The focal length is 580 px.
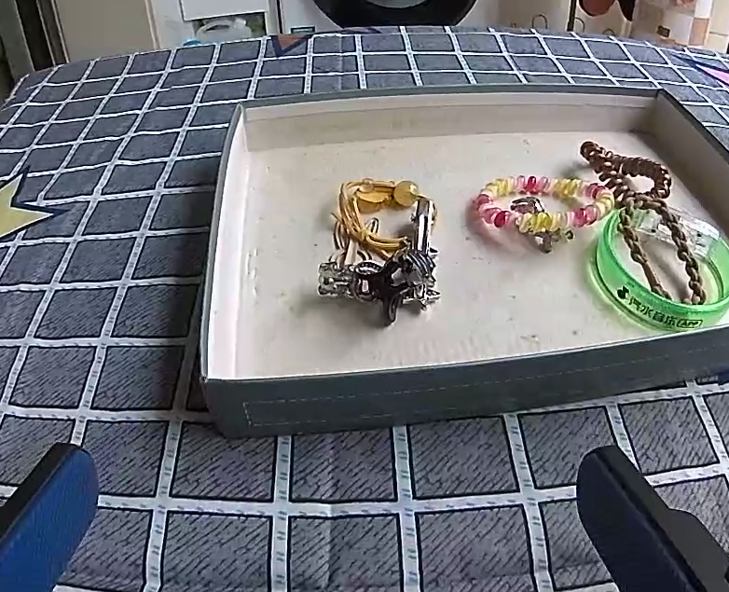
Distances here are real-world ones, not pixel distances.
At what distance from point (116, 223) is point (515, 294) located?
0.221 m

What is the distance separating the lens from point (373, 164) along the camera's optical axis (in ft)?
1.093

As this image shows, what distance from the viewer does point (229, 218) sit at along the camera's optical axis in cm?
27.8

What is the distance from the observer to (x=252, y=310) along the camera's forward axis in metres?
0.254

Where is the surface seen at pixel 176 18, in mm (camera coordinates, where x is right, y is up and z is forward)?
(-476, 713, 1299)

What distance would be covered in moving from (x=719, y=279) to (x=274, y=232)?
22.9 centimetres

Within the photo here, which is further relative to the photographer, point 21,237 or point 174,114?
point 174,114

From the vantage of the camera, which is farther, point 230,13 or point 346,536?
point 230,13

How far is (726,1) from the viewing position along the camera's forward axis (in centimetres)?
100.6

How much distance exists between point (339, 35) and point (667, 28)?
861 millimetres

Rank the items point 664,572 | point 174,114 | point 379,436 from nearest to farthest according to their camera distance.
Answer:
point 664,572, point 379,436, point 174,114

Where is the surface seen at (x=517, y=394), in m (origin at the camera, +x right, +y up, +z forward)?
(0.057, -0.036, 0.205)

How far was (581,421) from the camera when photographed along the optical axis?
0.693 ft

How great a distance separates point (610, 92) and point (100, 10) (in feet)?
3.522

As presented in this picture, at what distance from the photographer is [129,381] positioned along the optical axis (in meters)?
0.228

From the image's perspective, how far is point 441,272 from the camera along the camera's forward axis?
0.874 feet

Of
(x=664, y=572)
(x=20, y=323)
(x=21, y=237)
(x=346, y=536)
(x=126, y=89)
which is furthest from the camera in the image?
(x=126, y=89)

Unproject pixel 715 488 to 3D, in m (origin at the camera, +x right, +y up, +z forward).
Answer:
(0.136, -0.074, 0.183)

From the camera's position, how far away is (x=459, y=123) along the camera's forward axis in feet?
1.161

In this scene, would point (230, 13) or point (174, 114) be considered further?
point (230, 13)

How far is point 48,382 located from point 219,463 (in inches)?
3.68

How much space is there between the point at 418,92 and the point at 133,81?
10.67 inches

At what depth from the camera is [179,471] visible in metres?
0.198
